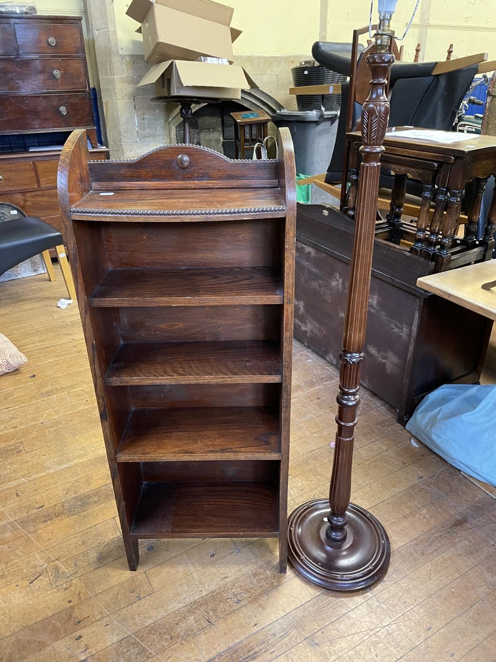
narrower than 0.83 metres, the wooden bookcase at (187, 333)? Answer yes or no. Yes.
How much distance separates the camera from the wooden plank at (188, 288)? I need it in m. ~1.513 metres.
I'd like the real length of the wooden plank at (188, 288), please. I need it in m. ~0.430 metres.
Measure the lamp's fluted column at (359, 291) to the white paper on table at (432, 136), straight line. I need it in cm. ~102.7 centimetres.
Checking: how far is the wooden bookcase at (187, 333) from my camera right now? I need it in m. ~1.706 metres.
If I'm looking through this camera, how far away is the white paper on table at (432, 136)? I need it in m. ~2.300 metres.
